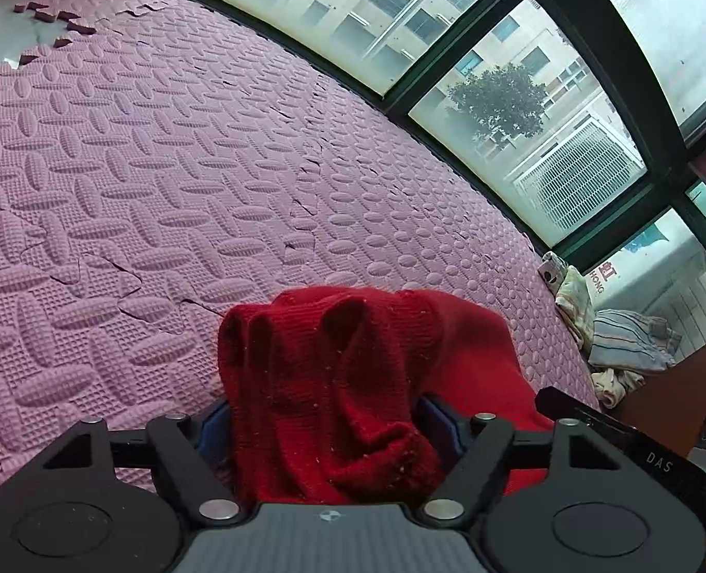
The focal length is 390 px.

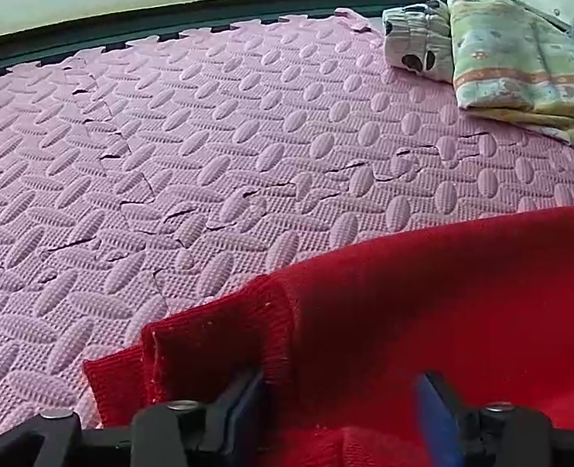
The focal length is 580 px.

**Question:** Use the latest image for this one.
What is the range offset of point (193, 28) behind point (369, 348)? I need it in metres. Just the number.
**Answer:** 0.402

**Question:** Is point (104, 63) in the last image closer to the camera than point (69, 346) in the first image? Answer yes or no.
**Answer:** No.

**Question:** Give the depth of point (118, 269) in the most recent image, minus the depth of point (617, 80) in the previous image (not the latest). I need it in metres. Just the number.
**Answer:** -0.292

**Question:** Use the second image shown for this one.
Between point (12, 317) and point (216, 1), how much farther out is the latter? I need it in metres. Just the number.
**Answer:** 0.337

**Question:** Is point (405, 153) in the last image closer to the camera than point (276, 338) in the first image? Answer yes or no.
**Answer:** No.

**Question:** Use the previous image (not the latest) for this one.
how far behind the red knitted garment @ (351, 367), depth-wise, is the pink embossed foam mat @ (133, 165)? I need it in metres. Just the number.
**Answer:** 0.085

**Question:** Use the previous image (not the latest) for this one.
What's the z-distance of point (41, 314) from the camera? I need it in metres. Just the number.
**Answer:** 0.121

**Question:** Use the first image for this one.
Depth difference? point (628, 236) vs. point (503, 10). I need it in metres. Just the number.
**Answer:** 0.329

